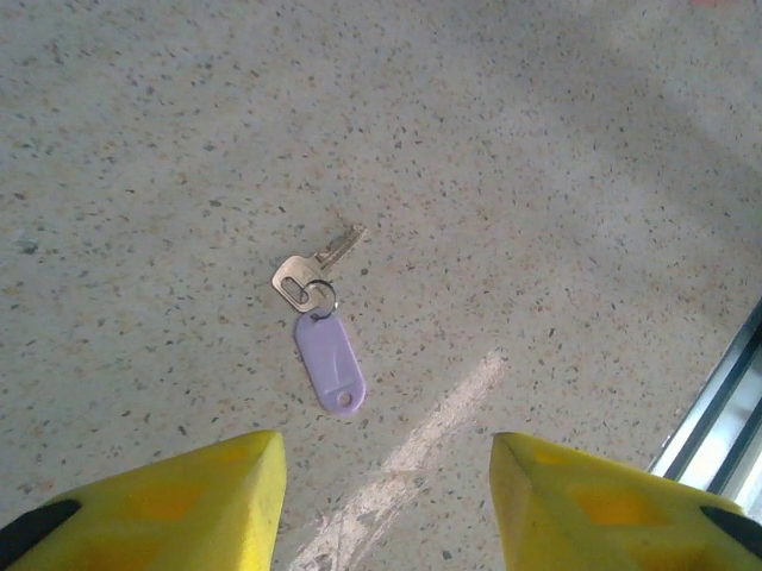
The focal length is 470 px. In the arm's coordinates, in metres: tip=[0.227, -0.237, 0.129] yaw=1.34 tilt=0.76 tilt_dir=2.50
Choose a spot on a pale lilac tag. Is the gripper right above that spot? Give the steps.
Pale lilac tag: at (326, 351)
Where the gripper would land: (292, 417)
Gap right in the picture ≈ 0.014 m
Gap up in the picture ≈ 0.029 m
Picture right, in the arm's axes = (cos(yaw), sin(yaw)) = (cos(1.34), sin(1.34)) = (0.229, 0.973)
Picture up, in the arm's axes = (-sin(yaw), cos(yaw)) = (-0.973, 0.229)
Move = gap right × picture right + gap up × picture up = 0.014 × (0.229, 0.973) + 0.029 × (-0.973, 0.229) = (-0.025, 0.020) m
New position = tip + move = (0.227, -0.237) + (-0.025, 0.020) = (0.202, -0.217) m
Distance to move = √((-0.025)² + 0.020²) = 0.032 m
Lined up (within 0.02 m)? 0.032 ≥ 0.02, so no
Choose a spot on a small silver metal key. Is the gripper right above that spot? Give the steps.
Small silver metal key: at (294, 274)
Where the gripper would land: (292, 417)
Gap right in the picture ≈ -0.003 m
Gap up in the picture ≈ 0.063 m
Picture right, in the arm's axes = (cos(yaw), sin(yaw)) = (cos(1.34), sin(1.34)) = (0.229, 0.973)
Picture up, in the arm's axes = (-sin(yaw), cos(yaw)) = (-0.973, 0.229)
Move = gap right × picture right + gap up × picture up = -0.003 × (0.229, 0.973) + 0.063 × (-0.973, 0.229) = (-0.062, 0.012) m
New position = tip + move = (0.227, -0.237) + (-0.062, 0.012) = (0.165, -0.225) m
Distance to move = √((-0.062)² + 0.012²) = 0.063 m
Lined up (within 0.02 m)? 0.063 ≥ 0.02, so no
